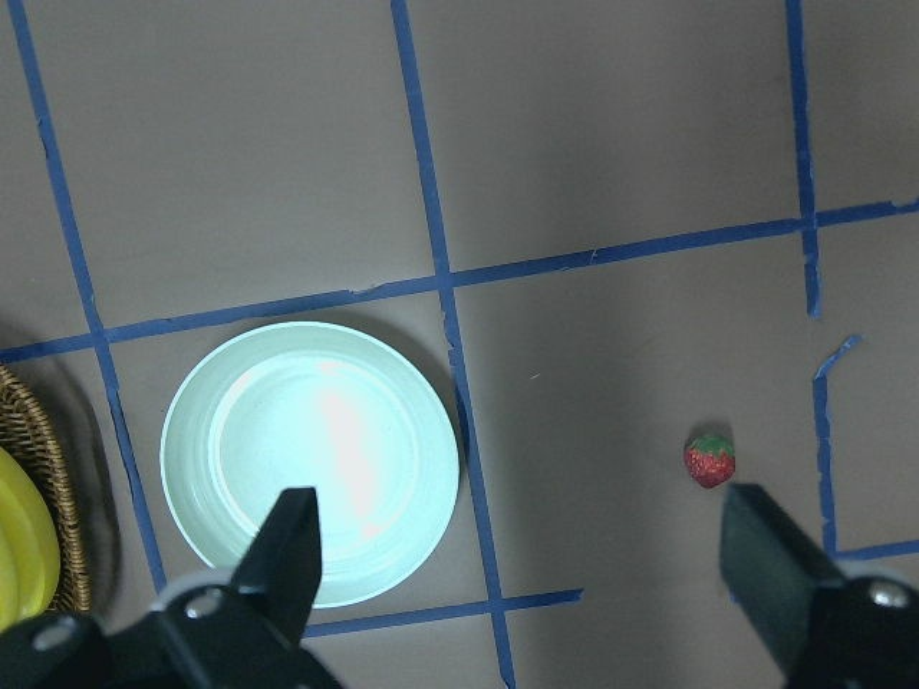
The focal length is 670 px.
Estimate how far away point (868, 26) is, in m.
0.41
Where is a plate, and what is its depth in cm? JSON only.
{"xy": [292, 405], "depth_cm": 45.6}
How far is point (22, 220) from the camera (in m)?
0.44
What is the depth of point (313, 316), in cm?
45.0
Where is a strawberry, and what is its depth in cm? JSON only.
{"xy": [707, 455], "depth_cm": 43.7}
